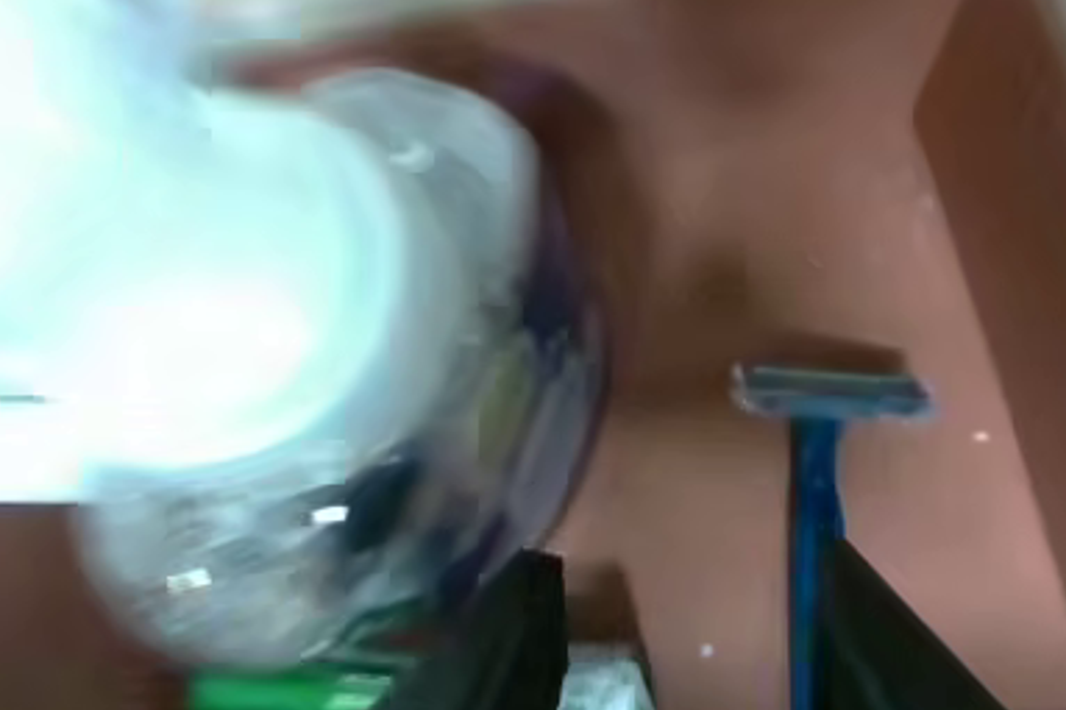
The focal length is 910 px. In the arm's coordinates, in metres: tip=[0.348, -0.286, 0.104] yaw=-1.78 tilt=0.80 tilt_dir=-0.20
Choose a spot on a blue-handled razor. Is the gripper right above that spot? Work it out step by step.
Blue-handled razor: pixel (825, 391)
Going straight down, the gripper lands at: (663, 597)
Offset right in the image ≈ 0.037 m
Offset up in the image ≈ 0.045 m
Image right, in the arm's axes = (cos(yaw), sin(yaw)) = (cos(-1.78), sin(-1.78)) = (-0.208, -0.978)
Image up, in the arm's axes = (-sin(yaw), cos(yaw)) = (0.978, -0.208)
Move = offset right * image right + offset up * image up = 0.037 * (-0.208, -0.978) + 0.045 * (0.978, -0.208) = (0.036, -0.046) m
Goal = tip + move = (0.348, -0.286) + (0.036, -0.046) = (0.384, -0.332) m
Distance to move = sqrt(0.036^2 + (-0.046)^2) = 0.058 m
Lined up (within 0.02 m)? 0.058 >= 0.02, so no
